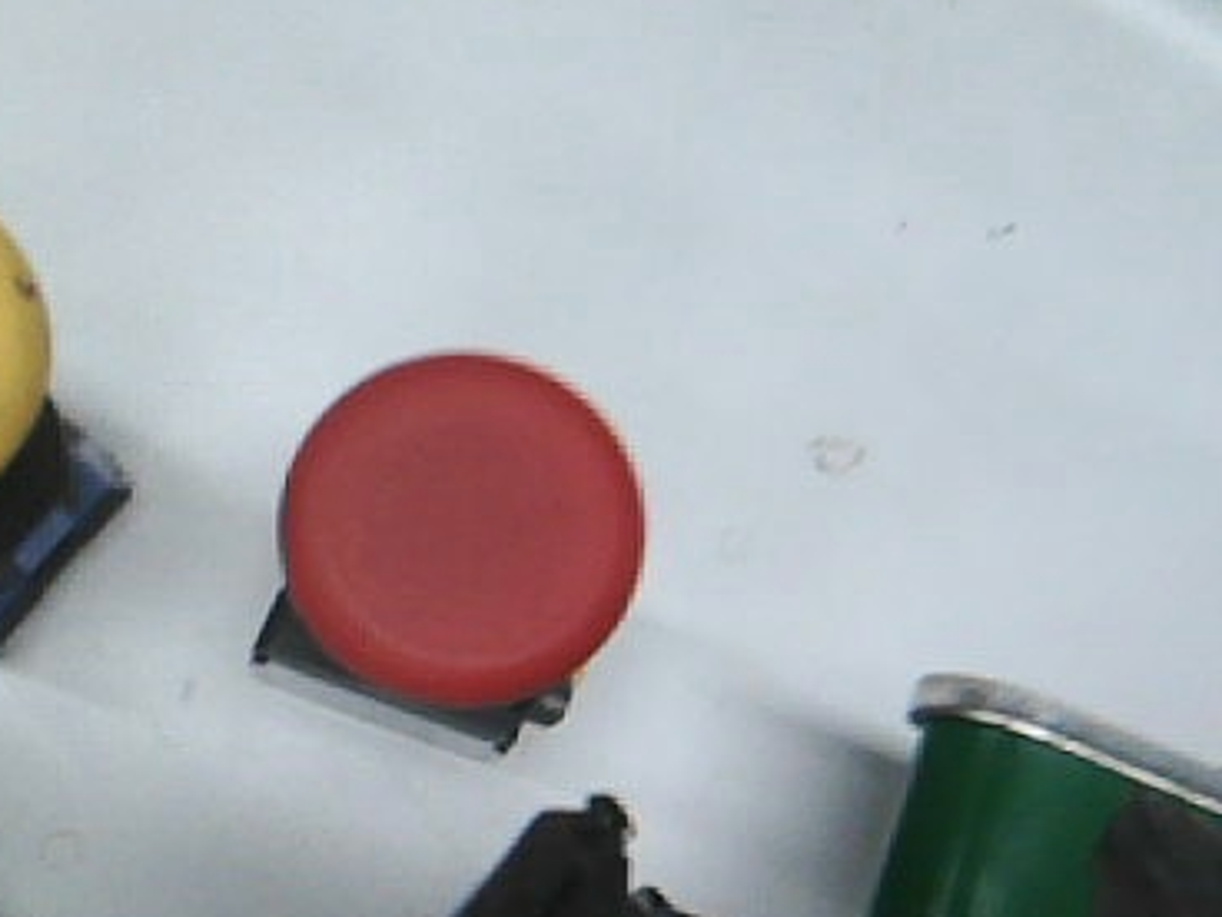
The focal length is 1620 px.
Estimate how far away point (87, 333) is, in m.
0.238
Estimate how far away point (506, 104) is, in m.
0.265
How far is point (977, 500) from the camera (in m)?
0.279
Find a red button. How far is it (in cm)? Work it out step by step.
Location: (466, 519)
Opposite edges: (283, 529), (642, 529)
Span in pixels = 642 - 283 = 359 px
Real span ~ 3.8 cm
Depth = focal length * real span / span in pixels = 1620 * 3.8 / 359 = 17.1 cm
